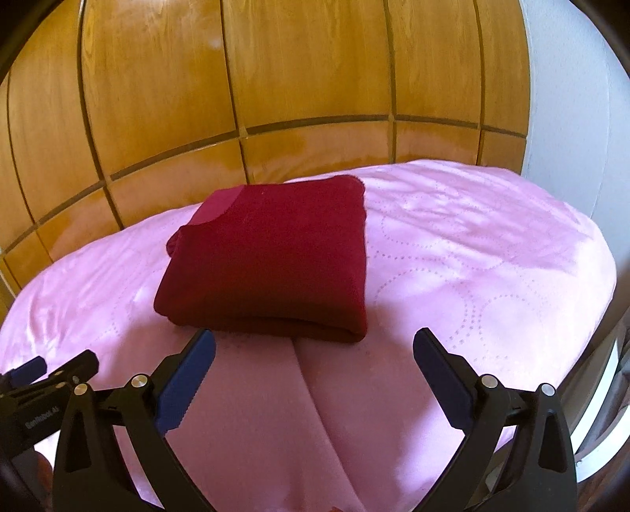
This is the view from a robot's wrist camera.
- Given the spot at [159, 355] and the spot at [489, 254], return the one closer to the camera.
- The spot at [159, 355]
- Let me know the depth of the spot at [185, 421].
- 0.143 metres
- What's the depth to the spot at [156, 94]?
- 0.343 metres
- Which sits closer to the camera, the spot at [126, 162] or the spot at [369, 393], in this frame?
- The spot at [369, 393]
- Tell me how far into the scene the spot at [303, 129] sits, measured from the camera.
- 0.494 metres
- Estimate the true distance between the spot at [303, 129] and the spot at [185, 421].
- 0.562 metres
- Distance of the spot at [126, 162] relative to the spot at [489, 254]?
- 0.739 metres
